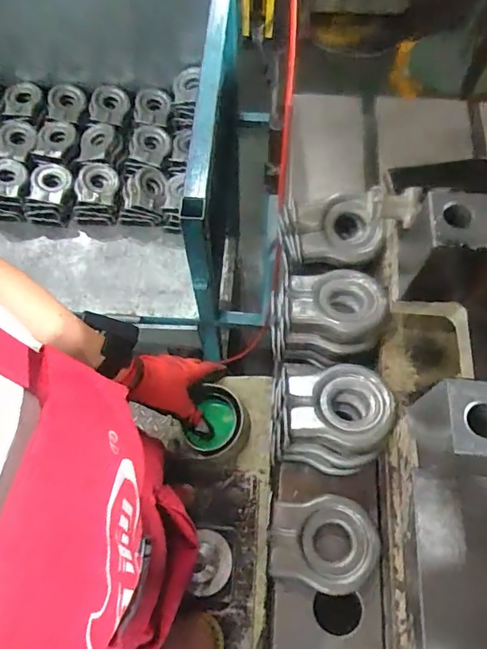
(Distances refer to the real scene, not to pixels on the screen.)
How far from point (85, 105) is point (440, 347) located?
105.0 centimetres

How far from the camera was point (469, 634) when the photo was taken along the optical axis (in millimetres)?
418

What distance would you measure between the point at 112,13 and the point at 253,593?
1.265 metres

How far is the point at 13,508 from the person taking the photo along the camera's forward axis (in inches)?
9.60

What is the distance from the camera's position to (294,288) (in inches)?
23.88

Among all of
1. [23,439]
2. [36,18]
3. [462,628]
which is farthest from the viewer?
[36,18]

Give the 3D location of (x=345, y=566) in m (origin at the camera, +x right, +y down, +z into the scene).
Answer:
(0.108, 0.256, 0.531)

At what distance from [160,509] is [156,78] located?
1.164 m

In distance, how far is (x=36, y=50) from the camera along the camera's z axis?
1218mm

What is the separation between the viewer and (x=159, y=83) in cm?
130.6

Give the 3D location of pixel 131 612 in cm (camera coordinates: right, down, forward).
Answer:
(-8.9, 22.8, 39.6)

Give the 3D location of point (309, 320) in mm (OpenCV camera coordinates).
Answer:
(77, -4, 584)

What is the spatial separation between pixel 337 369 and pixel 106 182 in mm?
819

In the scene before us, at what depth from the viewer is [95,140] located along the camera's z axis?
47.06 inches

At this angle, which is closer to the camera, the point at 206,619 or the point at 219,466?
the point at 206,619

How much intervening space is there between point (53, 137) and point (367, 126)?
75.6cm

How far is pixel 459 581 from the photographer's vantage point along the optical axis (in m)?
0.436

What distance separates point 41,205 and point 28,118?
23.7 centimetres

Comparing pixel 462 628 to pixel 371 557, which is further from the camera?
pixel 371 557

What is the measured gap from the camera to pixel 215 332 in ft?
3.710

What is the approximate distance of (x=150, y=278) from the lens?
3.847 ft

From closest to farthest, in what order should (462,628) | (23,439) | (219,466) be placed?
(23,439)
(462,628)
(219,466)
